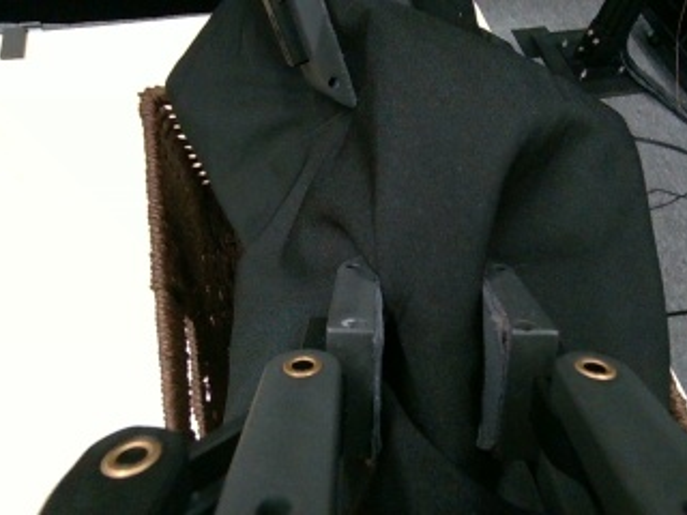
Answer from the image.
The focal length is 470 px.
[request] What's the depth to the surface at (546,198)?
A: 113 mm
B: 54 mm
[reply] A: 113 mm
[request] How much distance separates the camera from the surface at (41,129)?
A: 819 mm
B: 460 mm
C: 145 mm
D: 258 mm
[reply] B: 460 mm
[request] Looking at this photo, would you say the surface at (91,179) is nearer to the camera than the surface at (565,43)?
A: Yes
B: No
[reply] A: Yes
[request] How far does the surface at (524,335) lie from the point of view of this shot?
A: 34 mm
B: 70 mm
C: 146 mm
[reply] B: 70 mm
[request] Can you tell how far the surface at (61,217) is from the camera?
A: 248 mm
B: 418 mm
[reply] B: 418 mm
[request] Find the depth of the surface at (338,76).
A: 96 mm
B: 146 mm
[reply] B: 146 mm
